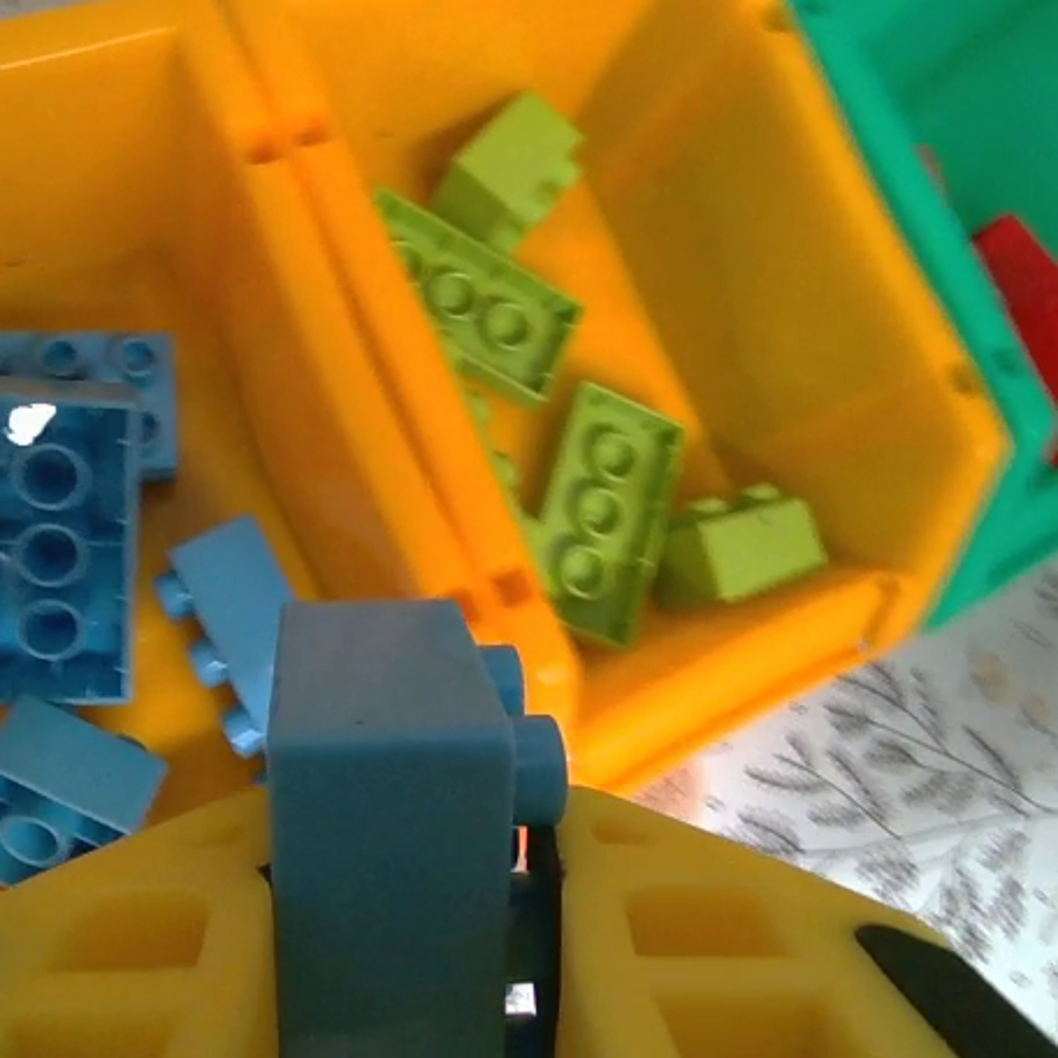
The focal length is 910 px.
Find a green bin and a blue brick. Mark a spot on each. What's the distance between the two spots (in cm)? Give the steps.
Green bin: pixel (947, 84), depth ≈ 27.7 cm
Blue brick: pixel (379, 759), depth ≈ 6.4 cm
Gap in the image plane ≈ 22.7 cm
Depth gap = 27.7 − 6.4 = 21.3 cm
Total distance = √(gap in the image plane² + depth gap²) = √(22.7² + 21.3²) = 31.1 cm
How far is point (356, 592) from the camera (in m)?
0.187
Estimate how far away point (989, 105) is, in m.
0.270
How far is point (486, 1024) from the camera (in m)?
0.072
